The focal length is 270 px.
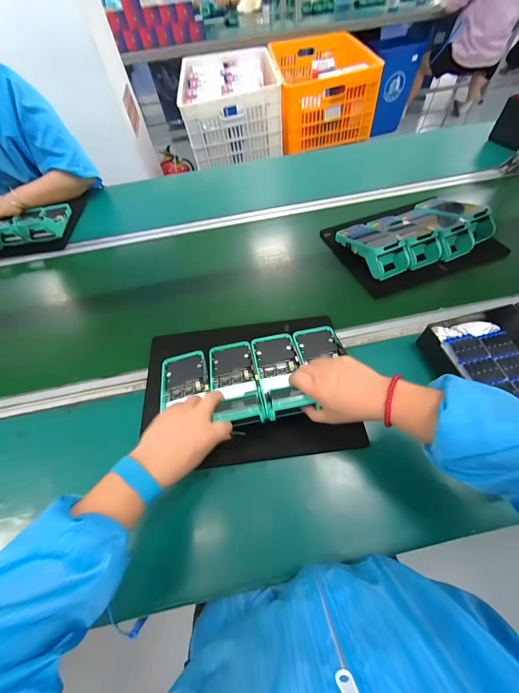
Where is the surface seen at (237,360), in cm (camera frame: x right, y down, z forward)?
(-3.8, 2.4, 47.1)

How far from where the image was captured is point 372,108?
4.618 feet

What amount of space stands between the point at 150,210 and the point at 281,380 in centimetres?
118.1

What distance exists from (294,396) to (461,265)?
21.02 inches

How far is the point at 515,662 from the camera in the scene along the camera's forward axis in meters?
0.156

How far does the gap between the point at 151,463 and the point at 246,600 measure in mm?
225

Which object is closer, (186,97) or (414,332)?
(414,332)

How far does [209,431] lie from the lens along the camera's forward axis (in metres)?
0.329

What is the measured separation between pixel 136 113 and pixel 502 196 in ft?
6.080

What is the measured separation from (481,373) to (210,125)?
153.2 centimetres

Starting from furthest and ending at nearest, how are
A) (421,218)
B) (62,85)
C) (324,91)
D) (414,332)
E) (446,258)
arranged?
(324,91) > (62,85) > (421,218) > (446,258) > (414,332)

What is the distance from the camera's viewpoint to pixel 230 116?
130.1 cm

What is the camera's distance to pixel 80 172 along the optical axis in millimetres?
826

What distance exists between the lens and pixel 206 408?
345 mm

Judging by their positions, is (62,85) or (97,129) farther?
(97,129)

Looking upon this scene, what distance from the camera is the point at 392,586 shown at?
0.771ft

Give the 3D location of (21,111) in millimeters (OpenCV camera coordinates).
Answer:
(-661, -652, 751)

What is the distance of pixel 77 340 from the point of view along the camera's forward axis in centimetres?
103.6

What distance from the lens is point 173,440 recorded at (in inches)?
12.12

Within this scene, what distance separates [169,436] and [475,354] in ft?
1.539

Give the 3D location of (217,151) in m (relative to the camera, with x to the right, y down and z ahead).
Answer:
(-0.213, -0.997, 1.380)

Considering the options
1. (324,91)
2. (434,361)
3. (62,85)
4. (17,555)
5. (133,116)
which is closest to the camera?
(17,555)
